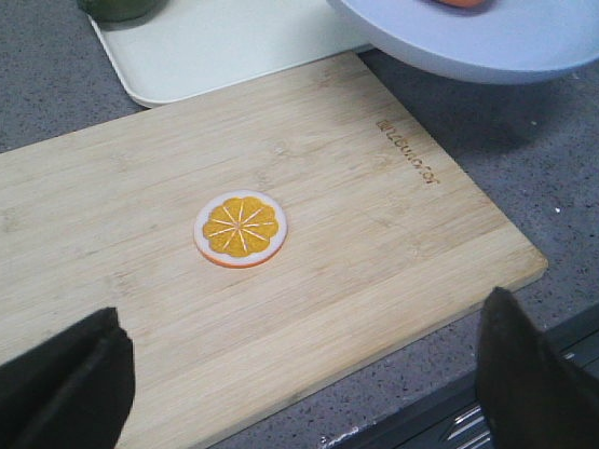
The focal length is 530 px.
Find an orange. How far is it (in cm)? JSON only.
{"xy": [239, 231], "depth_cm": 32.6}
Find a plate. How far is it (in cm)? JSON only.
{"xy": [503, 42], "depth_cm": 36.3}
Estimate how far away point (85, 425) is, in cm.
8.3
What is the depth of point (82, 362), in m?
0.084
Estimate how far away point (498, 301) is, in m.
0.103
